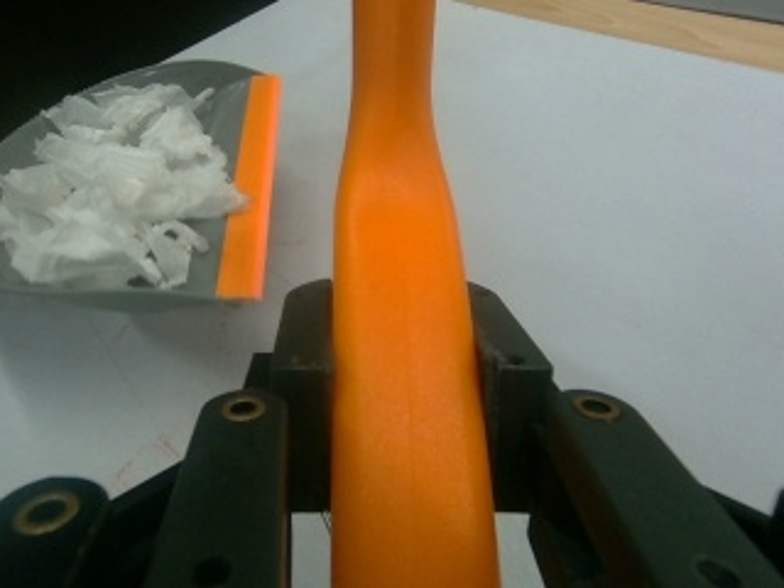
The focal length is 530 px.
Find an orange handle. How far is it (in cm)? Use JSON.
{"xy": [415, 530], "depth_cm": 7.0}
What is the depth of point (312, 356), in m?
0.08
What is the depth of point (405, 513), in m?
0.07
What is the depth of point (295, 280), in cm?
28.2
